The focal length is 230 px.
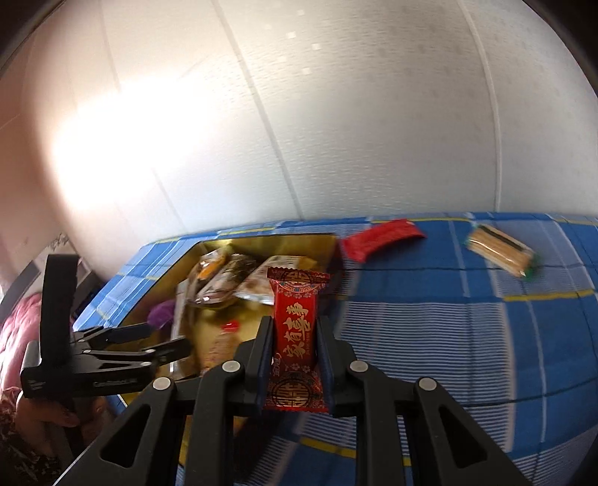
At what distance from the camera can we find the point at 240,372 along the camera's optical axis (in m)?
0.07

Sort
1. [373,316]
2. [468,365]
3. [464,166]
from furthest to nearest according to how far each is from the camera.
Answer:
[464,166] → [373,316] → [468,365]

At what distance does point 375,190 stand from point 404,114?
13.9 centimetres

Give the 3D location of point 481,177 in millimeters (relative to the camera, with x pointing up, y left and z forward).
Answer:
(127, -295, 254)

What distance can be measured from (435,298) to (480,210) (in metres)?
0.23

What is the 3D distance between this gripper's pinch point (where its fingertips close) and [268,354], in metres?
0.04

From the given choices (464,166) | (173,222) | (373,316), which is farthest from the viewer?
(173,222)

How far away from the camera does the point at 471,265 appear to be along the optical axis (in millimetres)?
195

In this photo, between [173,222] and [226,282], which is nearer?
[226,282]

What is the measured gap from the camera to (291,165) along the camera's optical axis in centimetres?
39.7

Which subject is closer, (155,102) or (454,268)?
(454,268)

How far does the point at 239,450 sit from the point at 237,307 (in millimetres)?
177

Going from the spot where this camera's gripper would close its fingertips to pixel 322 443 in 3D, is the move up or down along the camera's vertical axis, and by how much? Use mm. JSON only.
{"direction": "down", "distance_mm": 93}

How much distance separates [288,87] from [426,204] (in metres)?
0.30

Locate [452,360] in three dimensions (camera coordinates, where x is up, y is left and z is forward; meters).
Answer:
(-0.079, -0.122, 0.133)

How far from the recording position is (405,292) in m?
0.21

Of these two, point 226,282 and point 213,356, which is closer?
point 213,356

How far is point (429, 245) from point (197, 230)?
0.57m

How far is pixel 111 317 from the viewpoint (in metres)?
0.39

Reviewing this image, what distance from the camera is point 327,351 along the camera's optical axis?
8.3 centimetres

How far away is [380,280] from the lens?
0.766 ft

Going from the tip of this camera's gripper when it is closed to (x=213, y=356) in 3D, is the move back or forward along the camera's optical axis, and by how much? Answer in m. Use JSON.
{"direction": "forward", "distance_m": 0.071}

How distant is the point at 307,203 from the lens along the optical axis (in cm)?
43.3

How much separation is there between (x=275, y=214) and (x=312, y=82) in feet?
0.91

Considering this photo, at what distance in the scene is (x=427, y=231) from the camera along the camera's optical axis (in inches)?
10.56

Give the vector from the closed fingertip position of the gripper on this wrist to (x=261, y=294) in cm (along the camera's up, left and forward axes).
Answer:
(-0.3, 3.6, 11.6)

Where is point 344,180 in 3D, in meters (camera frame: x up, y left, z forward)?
(0.135, -0.087, 0.372)
